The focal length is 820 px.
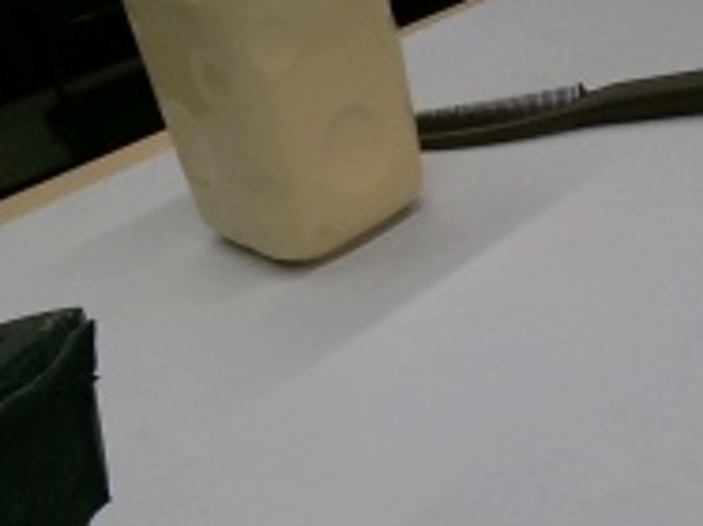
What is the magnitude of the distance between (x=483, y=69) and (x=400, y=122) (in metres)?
0.204

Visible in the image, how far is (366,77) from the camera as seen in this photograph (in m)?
0.319

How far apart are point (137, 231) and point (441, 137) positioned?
0.512ft

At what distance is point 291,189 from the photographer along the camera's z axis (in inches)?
12.55

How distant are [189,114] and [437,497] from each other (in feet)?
0.611

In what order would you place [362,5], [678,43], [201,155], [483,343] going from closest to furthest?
[483,343] < [362,5] < [201,155] < [678,43]

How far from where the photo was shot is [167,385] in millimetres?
288

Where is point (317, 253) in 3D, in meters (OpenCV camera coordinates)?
(-0.013, -0.003, 0.335)

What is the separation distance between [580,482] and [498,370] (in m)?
0.057

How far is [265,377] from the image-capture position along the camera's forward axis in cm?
28.0

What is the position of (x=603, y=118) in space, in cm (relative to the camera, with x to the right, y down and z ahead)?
(12.5, -7.2, 40.1)

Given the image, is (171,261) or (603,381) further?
(171,261)

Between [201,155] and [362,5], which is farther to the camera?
[201,155]

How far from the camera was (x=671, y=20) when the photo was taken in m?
0.536

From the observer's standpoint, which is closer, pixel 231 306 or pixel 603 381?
pixel 603 381

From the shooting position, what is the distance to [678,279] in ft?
0.908

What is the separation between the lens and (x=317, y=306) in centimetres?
31.3

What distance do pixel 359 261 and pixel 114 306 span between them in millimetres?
102

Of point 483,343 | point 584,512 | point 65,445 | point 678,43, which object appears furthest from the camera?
point 678,43

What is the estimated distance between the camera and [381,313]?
0.298m

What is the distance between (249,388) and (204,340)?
4.1 centimetres

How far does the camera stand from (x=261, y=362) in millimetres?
288

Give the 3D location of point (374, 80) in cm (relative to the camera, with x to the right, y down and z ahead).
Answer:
(1.0, -6.9, 32.1)
